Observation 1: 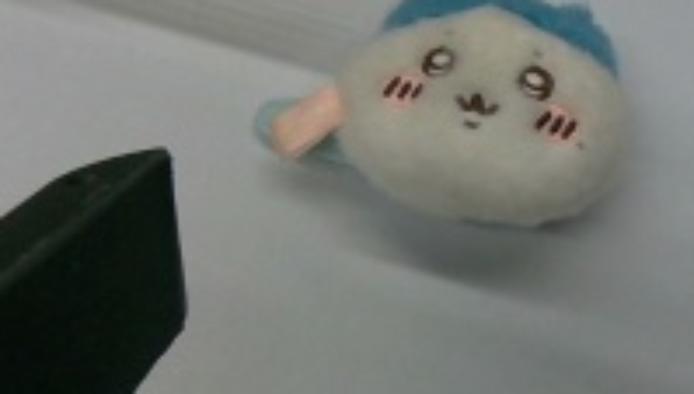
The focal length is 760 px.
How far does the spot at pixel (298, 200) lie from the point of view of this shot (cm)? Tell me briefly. Roughly 18 centimeters from the viewpoint.
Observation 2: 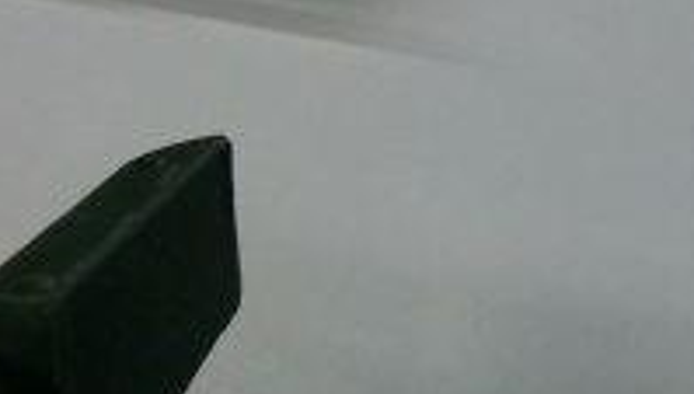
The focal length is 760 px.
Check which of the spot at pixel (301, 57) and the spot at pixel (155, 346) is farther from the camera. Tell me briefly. The more distant is the spot at pixel (301, 57).
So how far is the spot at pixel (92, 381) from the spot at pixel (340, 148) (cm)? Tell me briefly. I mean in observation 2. They're about 16 centimeters apart.
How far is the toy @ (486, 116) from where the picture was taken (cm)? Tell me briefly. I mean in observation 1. The toy @ (486, 116) sits about 15 centimeters away.
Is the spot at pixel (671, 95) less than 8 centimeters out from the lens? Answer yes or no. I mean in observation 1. No.
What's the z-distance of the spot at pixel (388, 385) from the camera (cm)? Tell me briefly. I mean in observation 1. Around 17 centimeters.
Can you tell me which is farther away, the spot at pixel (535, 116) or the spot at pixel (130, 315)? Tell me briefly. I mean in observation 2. The spot at pixel (535, 116) is deeper.
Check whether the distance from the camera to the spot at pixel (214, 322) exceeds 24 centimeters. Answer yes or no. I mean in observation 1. No.
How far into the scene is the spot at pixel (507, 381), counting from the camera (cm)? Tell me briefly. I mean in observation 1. Its depth is about 16 centimeters.
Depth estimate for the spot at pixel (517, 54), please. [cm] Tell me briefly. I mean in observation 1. 15 centimeters.
